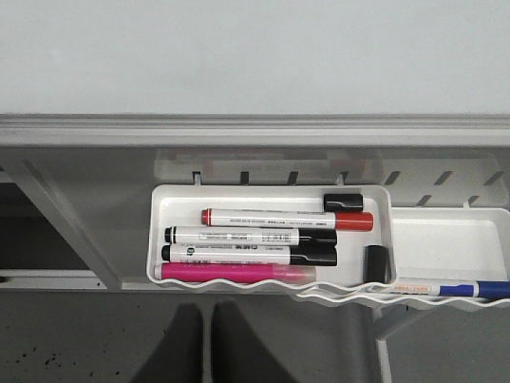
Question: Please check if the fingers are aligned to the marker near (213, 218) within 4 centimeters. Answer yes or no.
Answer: no

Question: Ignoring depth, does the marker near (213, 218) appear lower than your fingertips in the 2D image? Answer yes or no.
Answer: no

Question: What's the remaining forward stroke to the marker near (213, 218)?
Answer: 27.0 centimeters

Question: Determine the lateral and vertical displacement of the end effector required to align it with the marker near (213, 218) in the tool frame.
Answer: 0.6 centimeters to the right, 7.6 centimeters down

